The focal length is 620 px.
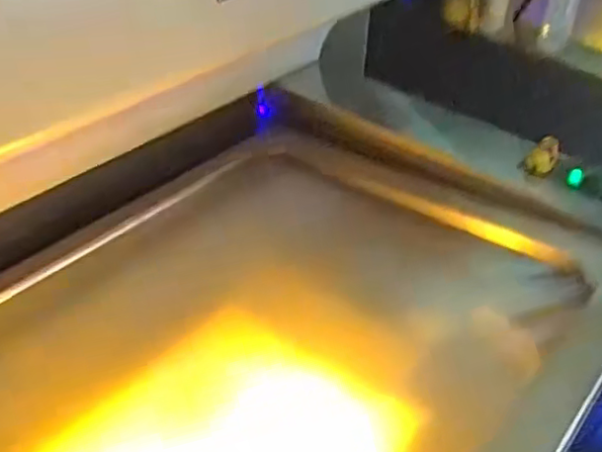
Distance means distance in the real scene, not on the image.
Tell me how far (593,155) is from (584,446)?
0.799 metres

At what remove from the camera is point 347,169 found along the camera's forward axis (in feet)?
4.273

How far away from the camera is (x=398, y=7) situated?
186.0 cm

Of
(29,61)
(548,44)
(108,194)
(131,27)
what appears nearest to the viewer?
(29,61)

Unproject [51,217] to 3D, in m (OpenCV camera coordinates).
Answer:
(-0.449, -0.011, 1.174)

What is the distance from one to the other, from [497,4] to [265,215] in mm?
935

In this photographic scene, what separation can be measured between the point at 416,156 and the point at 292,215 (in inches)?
12.27

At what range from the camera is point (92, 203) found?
122.2cm

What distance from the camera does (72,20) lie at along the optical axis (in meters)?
0.738

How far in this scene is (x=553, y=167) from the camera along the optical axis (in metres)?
1.158

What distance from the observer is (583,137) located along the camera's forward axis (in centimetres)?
166.5

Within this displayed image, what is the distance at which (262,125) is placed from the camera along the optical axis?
1.457 metres

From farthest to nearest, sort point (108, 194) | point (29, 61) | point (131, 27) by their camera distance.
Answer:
point (108, 194) > point (131, 27) > point (29, 61)

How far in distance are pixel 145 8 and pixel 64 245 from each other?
0.545 meters

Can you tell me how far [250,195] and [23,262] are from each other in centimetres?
42.9

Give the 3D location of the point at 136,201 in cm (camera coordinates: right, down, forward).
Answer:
(-32.0, -4.3, 126.7)

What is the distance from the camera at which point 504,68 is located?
1.790 metres

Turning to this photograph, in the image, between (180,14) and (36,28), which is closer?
(36,28)

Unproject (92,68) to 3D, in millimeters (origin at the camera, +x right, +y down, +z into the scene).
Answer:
(-240, -179, 771)

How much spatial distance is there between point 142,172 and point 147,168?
0.51 inches

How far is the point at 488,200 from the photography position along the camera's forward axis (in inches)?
48.60

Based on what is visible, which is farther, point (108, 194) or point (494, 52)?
point (494, 52)

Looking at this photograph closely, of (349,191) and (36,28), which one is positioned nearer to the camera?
(36,28)
